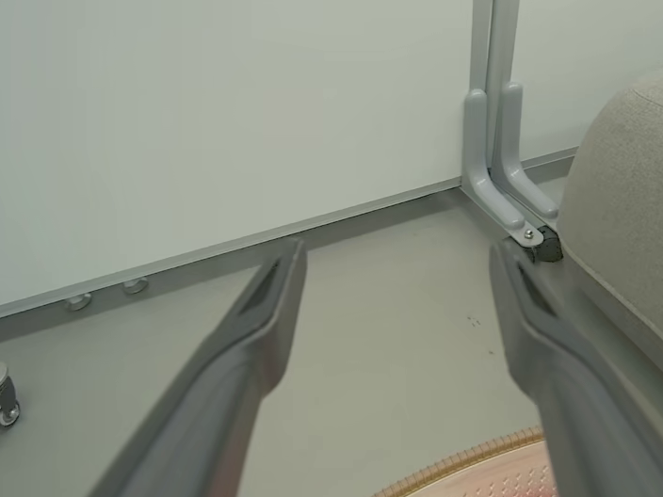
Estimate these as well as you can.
What depth does the camera see pixel column 369, row 271 at?
[A] 1.788m [B] 1.156m [C] 0.747m [D] 0.483m
[C]
From this vantage point, how far off is pixel column 606, row 212?
[A] 0.483m [B] 0.291m
[A]
What's the front-to-back distance from pixel column 24, row 115 to pixel column 218, row 186, relative to the camera?
[A] 0.125m [B] 0.059m [C] 0.264m [D] 0.559m
[A]
Which one is less deep in the scene, pixel column 424, row 150 or pixel column 276, row 81?
[A] pixel column 424, row 150 [B] pixel column 276, row 81
[B]
Pixel column 277, row 42 — depth?
[A] 0.331m [B] 0.583m
[B]
